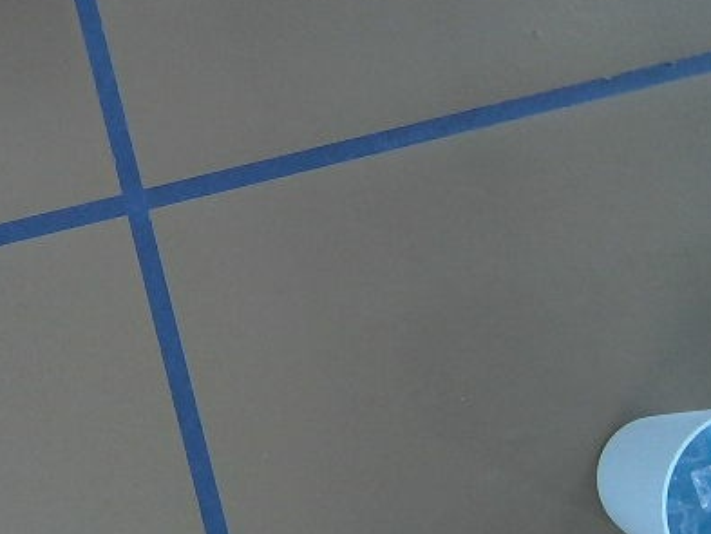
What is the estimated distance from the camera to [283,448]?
38.1 centimetres

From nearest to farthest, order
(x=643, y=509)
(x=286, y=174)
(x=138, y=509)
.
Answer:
1. (x=643, y=509)
2. (x=138, y=509)
3. (x=286, y=174)

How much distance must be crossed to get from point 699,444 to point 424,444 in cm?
12.0

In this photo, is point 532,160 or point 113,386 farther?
point 532,160

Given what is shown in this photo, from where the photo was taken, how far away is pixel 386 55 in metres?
0.407

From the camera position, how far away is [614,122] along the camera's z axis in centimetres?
41.9

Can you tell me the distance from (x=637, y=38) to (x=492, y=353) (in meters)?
0.169

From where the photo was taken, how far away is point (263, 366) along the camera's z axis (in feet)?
1.259

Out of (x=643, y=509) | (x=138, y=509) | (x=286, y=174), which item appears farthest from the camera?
(x=286, y=174)

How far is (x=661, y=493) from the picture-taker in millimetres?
325

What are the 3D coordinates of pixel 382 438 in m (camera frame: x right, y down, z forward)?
(0.012, 0.079, 0.388)

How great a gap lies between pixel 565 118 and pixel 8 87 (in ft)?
0.863

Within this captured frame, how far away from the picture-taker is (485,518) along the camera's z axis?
39.1 cm

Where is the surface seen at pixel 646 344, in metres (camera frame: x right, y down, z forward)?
(0.136, 0.037, 0.410)

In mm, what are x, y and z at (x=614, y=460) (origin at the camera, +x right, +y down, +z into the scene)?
(114, 86, 383)

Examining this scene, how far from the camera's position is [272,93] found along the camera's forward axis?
39.8 cm

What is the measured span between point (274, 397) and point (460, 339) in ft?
0.298

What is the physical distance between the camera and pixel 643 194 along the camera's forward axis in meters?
0.418

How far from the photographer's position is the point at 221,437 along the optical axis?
0.378m

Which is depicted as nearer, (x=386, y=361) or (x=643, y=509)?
(x=643, y=509)

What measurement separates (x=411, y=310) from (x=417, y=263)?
0.073 feet

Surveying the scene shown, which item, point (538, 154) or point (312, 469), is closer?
point (312, 469)

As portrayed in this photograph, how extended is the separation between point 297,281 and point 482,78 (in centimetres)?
13.2
